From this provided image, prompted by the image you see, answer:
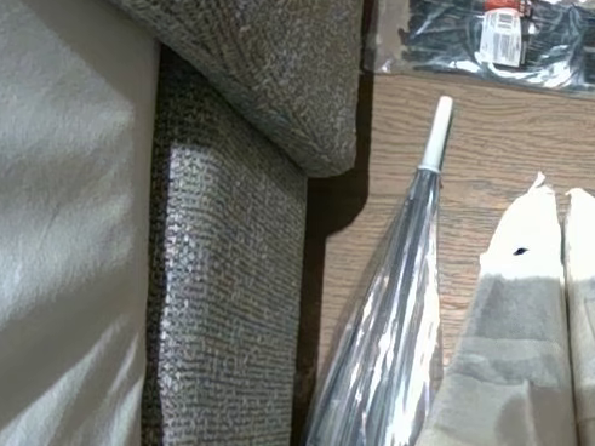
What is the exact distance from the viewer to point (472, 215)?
664 millimetres

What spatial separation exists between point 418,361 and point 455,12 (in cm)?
31.4

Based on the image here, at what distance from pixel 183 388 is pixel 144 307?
0.149ft

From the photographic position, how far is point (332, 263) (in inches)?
26.90

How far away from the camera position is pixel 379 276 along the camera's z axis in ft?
2.092

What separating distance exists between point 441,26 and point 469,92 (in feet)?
0.218

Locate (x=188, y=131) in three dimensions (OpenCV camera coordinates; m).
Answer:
(-0.047, -0.041, 0.378)

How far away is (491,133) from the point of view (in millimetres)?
675

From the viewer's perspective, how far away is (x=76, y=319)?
0.947 ft

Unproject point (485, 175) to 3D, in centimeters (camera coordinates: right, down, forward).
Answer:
(16.1, -4.2, 66.9)

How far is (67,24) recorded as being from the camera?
28.3 cm

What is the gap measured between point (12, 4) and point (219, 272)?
6.91 inches

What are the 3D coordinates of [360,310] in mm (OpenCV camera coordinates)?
(50, 71, 633)

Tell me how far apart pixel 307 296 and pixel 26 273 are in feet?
1.414

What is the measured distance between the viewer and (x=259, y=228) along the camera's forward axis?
46.1 centimetres

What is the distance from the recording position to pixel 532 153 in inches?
26.09

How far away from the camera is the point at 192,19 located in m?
0.305

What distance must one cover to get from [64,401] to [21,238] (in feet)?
0.193
